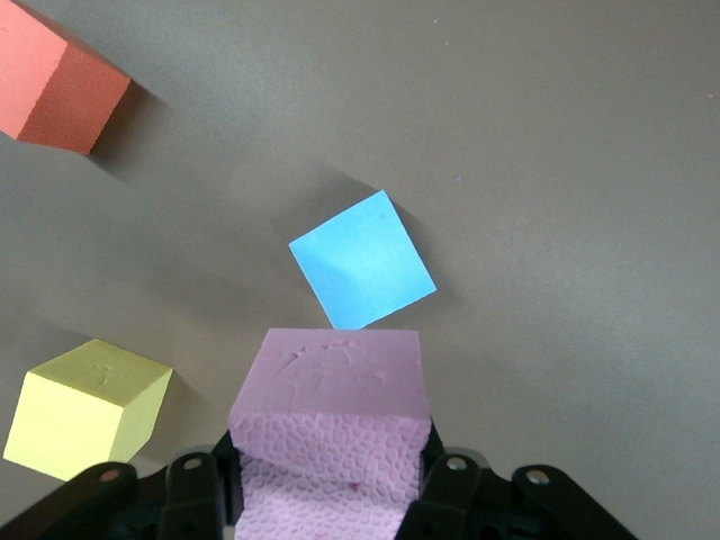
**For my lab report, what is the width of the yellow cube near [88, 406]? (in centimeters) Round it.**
9

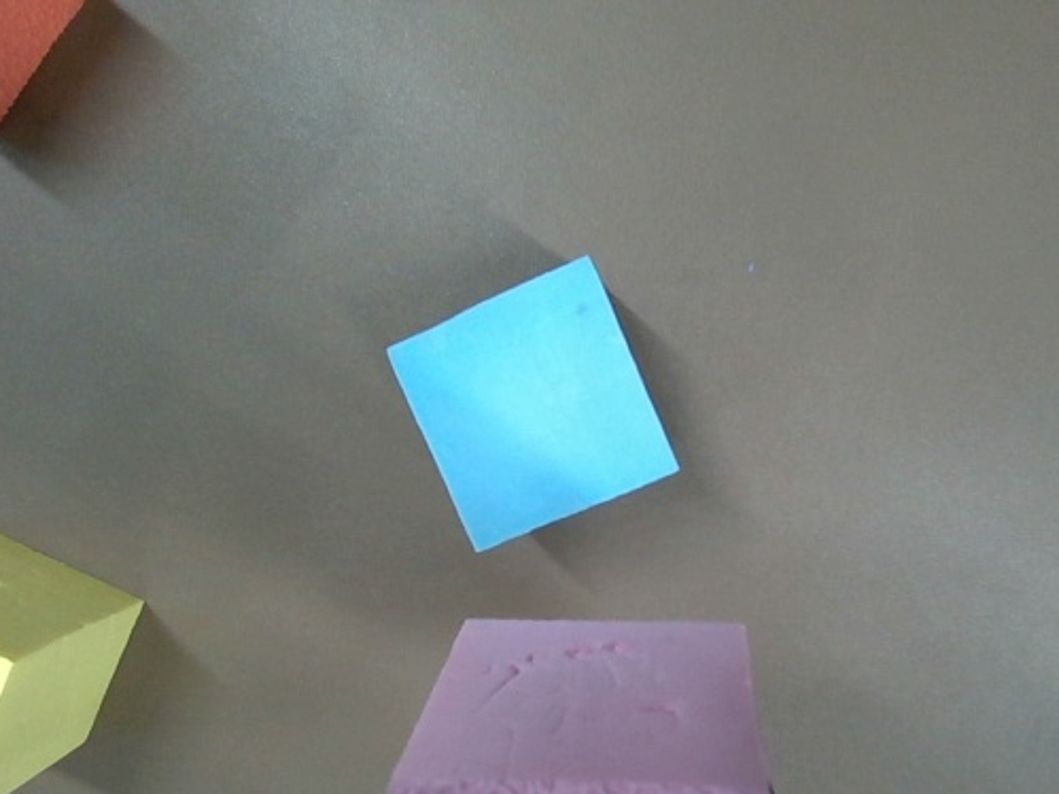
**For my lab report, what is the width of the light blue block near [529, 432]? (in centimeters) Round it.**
6

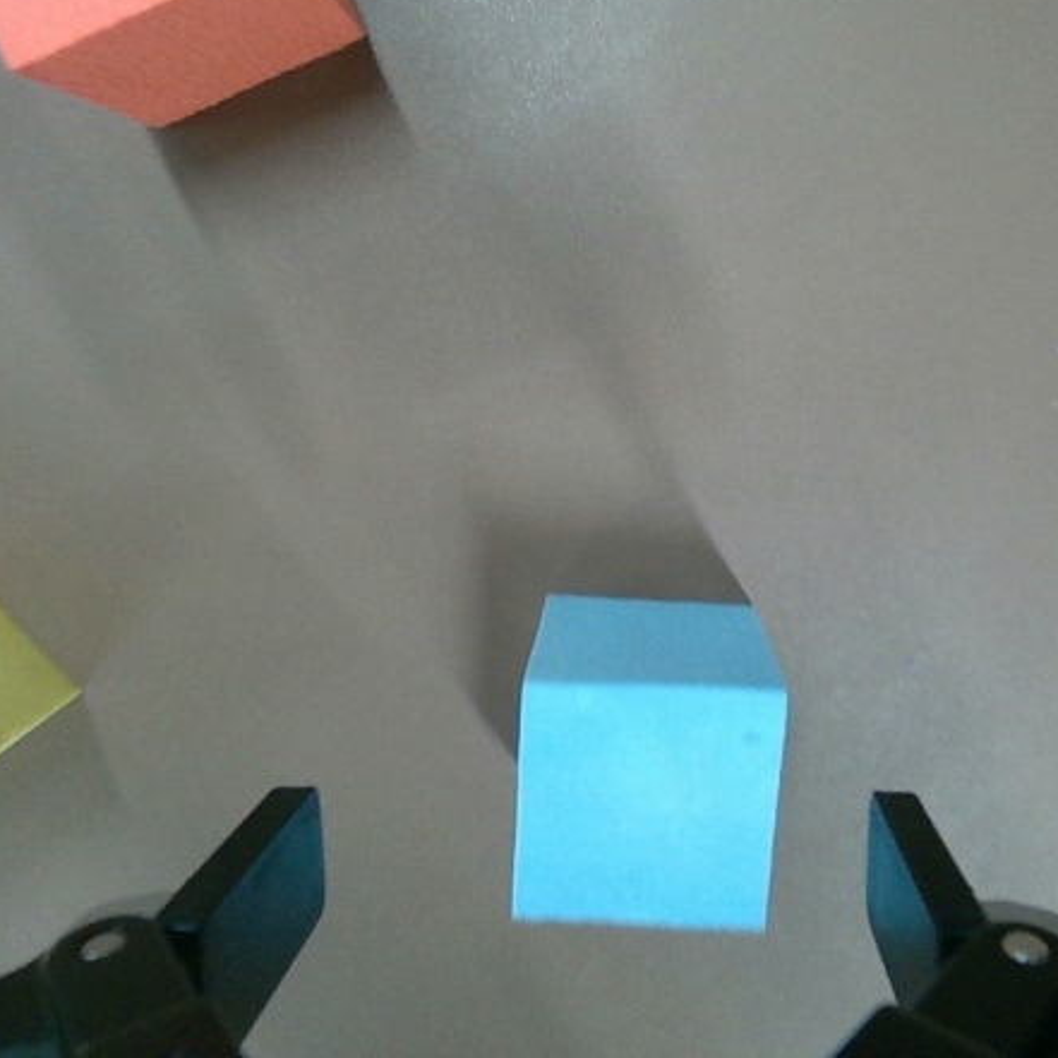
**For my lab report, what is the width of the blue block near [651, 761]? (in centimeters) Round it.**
6

